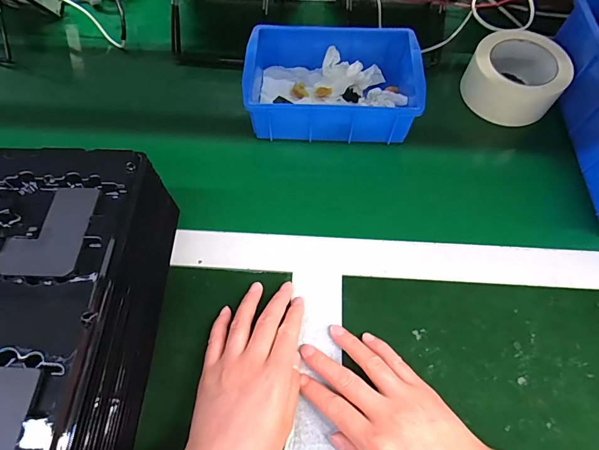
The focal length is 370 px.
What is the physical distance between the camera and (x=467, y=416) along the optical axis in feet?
1.070

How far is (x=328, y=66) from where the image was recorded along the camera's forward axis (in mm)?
481

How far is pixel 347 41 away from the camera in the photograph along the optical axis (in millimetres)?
471

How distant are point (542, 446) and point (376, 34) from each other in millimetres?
458

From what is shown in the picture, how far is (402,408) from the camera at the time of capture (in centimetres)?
29.6

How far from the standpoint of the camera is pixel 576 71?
0.441m

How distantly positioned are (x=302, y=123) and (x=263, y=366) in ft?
0.865

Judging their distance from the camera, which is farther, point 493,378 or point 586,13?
point 586,13

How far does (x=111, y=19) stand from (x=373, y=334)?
0.599 meters

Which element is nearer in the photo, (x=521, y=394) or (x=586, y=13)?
(x=521, y=394)

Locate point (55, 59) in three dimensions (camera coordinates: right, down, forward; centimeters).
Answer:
(-37.3, -25.3, 57.1)

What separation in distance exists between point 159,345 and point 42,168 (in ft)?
0.603

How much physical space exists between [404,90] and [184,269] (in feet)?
1.124

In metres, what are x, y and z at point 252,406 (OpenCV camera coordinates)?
(-0.037, 0.140, 0.288)

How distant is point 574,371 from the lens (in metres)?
0.340

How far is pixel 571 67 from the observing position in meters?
0.437

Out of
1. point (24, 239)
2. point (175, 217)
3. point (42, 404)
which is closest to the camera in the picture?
point (42, 404)

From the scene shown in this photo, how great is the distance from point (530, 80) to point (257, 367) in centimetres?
47.9

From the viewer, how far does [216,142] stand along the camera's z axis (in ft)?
1.456

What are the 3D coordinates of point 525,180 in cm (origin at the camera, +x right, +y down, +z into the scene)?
(27.1, -5.4, 44.8)

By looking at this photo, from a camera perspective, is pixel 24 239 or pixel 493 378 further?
pixel 493 378

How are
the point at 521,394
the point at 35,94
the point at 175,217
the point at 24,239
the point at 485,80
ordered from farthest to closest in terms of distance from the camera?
the point at 35,94 → the point at 485,80 → the point at 175,217 → the point at 521,394 → the point at 24,239

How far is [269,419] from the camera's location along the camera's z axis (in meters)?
0.285
